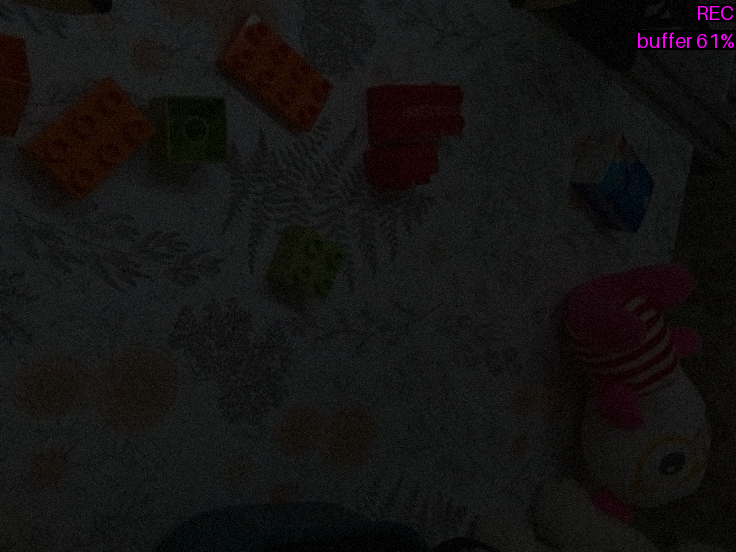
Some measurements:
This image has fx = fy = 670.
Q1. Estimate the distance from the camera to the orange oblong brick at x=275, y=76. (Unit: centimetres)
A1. 34.1 centimetres

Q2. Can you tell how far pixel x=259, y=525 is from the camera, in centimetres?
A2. 32.7 centimetres

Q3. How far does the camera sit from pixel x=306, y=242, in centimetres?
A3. 35.9 centimetres

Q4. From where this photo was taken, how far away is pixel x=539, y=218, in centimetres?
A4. 52.6 centimetres

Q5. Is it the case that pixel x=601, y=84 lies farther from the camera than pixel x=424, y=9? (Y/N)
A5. Y

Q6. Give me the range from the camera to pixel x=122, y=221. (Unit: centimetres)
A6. 31.1 centimetres

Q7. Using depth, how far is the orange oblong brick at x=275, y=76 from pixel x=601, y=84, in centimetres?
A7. 33.2 centimetres

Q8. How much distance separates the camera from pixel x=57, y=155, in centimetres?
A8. 26.9 centimetres

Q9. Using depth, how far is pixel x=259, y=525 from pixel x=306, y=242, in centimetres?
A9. 14.3 centimetres

